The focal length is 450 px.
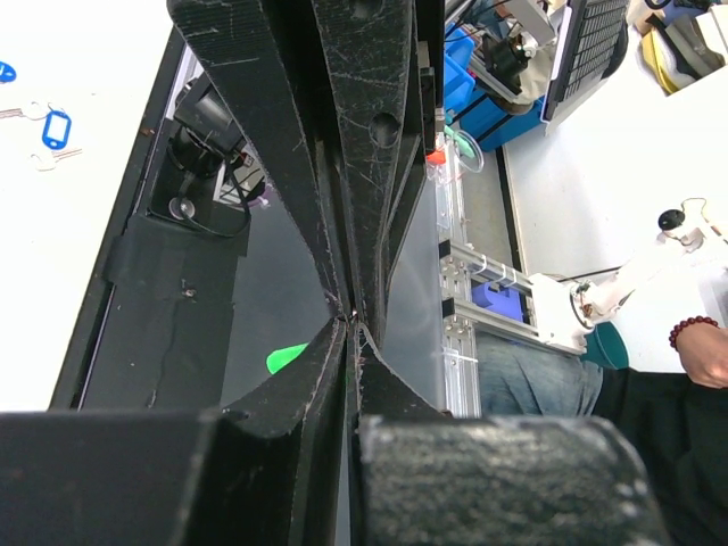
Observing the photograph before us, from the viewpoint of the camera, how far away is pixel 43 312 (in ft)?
1.38

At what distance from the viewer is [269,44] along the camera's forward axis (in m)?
0.11

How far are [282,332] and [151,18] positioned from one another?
18.27 inches

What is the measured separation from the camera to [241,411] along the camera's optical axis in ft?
0.25

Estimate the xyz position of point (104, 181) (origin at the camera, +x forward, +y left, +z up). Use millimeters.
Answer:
(495, 287, 108)

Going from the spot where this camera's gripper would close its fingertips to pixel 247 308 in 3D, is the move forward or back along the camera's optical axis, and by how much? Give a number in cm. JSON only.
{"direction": "forward", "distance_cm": 40.5}

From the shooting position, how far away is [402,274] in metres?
0.75

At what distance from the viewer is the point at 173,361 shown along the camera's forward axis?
1.570ft

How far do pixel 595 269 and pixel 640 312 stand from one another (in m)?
0.31

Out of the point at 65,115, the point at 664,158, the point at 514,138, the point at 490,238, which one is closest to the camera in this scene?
the point at 65,115

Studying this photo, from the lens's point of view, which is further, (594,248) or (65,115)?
(594,248)

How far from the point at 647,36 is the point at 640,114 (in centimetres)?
39.0

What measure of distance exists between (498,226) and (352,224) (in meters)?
2.58

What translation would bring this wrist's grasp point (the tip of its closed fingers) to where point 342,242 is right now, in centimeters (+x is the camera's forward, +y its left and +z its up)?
(-0.4, 0.1, 2.9)

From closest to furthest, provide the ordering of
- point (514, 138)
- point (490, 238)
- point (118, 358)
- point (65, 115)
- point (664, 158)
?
1. point (118, 358)
2. point (65, 115)
3. point (664, 158)
4. point (490, 238)
5. point (514, 138)

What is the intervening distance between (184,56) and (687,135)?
2225mm

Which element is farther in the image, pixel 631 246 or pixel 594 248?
pixel 594 248

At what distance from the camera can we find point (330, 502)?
11.1 cm

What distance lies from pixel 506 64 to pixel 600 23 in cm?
77.2

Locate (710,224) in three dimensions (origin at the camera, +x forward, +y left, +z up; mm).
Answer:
(778, -614, 94)

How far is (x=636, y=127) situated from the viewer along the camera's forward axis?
2.17 meters

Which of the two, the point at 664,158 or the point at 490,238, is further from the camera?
the point at 490,238

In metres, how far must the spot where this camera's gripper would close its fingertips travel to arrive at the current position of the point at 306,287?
0.48

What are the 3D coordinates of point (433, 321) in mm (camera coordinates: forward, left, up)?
(766, -124, -74)

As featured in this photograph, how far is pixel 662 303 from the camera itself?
6.158 feet

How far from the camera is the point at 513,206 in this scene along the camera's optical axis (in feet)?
8.62

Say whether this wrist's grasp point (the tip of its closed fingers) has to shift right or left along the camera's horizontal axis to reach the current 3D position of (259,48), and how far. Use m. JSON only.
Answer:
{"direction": "left", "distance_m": 0.019}
